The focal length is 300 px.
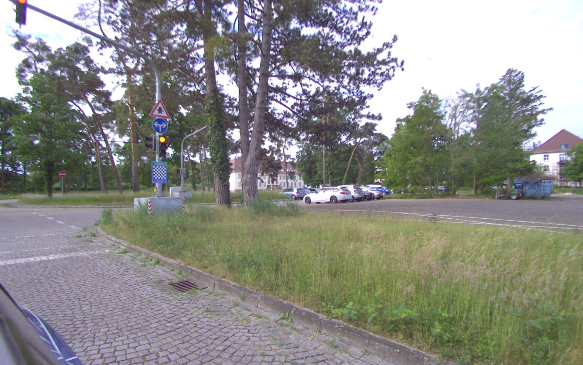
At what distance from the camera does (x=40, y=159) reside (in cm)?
3183

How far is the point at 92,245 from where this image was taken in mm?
8908

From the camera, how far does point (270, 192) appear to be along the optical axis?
37230mm

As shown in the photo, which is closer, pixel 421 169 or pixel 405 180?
pixel 421 169

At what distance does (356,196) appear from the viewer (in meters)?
27.5

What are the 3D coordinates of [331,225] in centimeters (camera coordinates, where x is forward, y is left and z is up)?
(891, -130, -126)

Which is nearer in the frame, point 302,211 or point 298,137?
point 302,211

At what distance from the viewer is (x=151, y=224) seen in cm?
852

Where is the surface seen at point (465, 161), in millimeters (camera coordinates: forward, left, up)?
(24832, -14671, 1551)

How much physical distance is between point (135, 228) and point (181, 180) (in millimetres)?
22774

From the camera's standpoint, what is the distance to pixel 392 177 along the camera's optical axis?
1169 inches

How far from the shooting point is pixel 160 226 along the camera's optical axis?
831 cm

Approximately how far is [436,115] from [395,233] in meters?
27.0

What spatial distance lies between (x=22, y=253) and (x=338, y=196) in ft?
69.0

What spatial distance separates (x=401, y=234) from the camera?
681 centimetres

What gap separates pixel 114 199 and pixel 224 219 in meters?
23.4

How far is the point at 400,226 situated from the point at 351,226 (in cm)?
134

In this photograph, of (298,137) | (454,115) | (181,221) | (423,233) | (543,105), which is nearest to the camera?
(423,233)

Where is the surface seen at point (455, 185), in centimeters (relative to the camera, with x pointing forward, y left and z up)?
(2827, -1573, -37)

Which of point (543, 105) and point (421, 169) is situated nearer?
point (421, 169)

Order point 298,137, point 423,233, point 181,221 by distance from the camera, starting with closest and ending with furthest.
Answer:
point 423,233
point 181,221
point 298,137

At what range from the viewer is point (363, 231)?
751cm

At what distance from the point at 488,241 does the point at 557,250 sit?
976 millimetres
